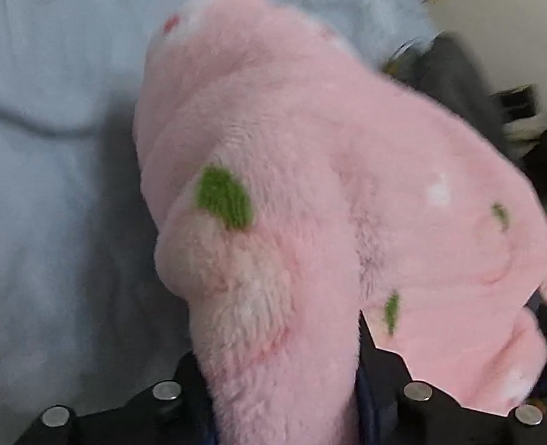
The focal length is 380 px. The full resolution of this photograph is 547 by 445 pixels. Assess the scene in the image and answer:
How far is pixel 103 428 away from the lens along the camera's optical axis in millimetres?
65

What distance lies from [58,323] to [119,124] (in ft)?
0.295

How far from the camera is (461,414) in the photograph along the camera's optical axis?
0.064m

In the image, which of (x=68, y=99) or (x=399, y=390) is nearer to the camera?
(x=399, y=390)

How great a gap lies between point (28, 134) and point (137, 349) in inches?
3.80

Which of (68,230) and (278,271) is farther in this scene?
(68,230)

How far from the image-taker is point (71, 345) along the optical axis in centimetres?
12.0

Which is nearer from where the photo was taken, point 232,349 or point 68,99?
point 232,349

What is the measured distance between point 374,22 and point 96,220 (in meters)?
0.493

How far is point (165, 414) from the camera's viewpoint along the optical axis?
0.229 feet

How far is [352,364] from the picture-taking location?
0.083 meters

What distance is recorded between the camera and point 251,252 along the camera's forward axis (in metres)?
0.079

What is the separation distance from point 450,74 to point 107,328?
0.393 metres

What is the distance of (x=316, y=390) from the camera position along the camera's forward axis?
75mm

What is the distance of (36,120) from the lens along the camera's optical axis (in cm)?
12.4

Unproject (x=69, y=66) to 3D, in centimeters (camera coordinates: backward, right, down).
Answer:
(-14.0, -9.2, -6.9)

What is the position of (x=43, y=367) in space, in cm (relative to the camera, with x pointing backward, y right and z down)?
(-10.8, -8.2, 5.1)

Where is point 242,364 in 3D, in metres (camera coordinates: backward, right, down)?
(-0.074, -0.007, 0.029)

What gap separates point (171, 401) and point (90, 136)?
11.7 centimetres

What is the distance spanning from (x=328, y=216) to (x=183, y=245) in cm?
3.4

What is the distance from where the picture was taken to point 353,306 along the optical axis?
0.285ft
